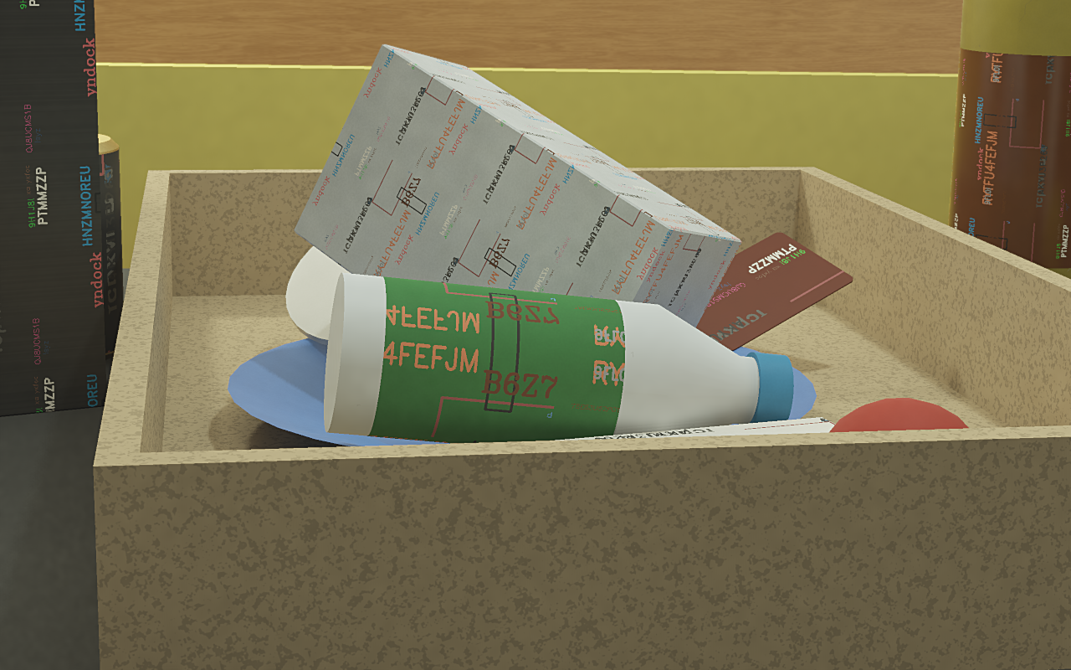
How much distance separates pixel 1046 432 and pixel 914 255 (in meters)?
0.40

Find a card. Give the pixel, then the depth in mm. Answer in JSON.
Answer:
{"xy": [767, 290], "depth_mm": 950}

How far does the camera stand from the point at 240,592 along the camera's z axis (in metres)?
0.55

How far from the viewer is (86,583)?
0.66 m

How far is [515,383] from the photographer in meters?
0.69

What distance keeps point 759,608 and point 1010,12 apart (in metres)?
0.55

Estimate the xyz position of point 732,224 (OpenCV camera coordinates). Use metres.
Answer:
(0.119, -0.067, 1.161)

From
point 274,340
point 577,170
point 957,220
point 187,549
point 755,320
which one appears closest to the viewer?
point 187,549

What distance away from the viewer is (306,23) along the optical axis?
13.072 ft

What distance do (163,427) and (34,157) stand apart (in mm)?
132

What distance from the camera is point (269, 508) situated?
0.54 meters

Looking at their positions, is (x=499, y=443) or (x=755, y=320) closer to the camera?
(x=499, y=443)

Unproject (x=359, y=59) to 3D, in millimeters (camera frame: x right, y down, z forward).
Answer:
(-371, -579, 4041)

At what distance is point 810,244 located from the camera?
1.15m

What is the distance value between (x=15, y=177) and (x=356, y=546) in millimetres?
366

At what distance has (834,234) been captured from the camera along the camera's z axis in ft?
3.61

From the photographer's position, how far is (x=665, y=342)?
2.307 ft

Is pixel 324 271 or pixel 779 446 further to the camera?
pixel 324 271
